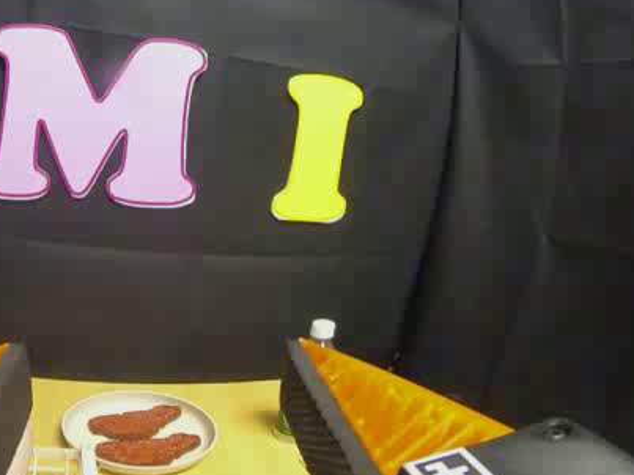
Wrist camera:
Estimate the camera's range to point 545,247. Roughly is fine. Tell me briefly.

From the lens, point 545,247 is about 37 in away.

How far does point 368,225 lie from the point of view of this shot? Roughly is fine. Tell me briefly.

Point 368,225 appears at a camera distance of 40 in.

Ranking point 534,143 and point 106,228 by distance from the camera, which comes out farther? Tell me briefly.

Of point 534,143 and point 106,228, the camera is farther from point 534,143.

